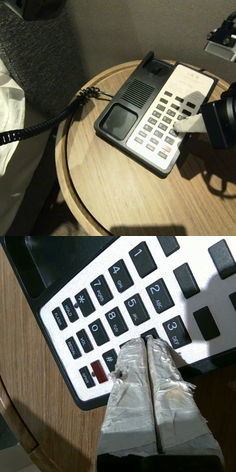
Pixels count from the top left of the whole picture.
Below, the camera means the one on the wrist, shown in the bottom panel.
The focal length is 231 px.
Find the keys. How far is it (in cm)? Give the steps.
Pixel: (131, 306)
Edges: (130, 297), (142, 322)
Size in the image = √((142 - 130)² + (322 - 297)²) = 28 px
Real size ≈ 1.6 cm
Depth = focal length · real size / size in the image = 231 · 1.6 / 28 = 13.2 cm
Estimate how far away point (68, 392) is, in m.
0.204
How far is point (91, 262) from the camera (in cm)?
13.8
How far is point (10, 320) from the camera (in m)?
0.223
